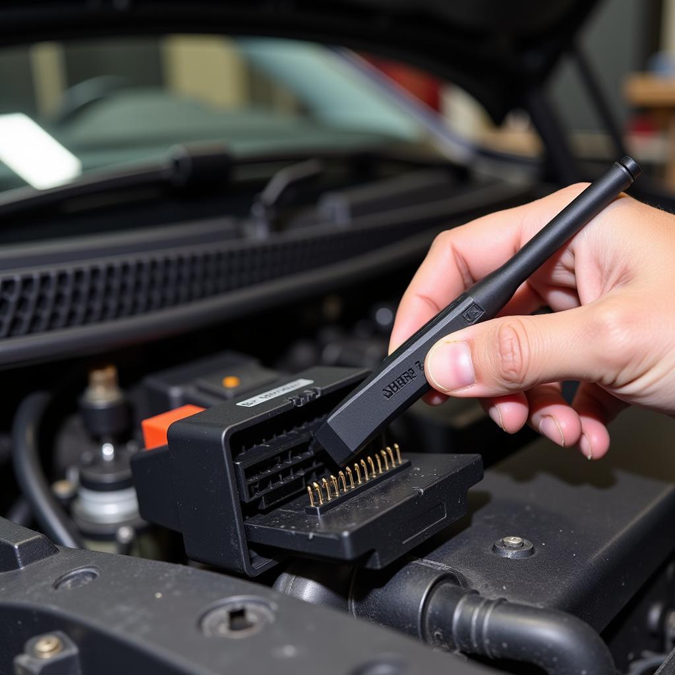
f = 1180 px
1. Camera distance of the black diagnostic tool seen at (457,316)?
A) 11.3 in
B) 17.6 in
B
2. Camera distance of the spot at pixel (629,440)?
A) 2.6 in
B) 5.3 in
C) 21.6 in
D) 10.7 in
C
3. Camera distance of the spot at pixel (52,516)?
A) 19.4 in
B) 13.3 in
A
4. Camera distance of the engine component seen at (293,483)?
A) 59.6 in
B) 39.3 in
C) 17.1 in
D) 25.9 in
C
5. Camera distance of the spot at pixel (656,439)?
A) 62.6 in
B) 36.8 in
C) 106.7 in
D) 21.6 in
D
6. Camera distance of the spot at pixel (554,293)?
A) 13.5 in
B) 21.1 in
B
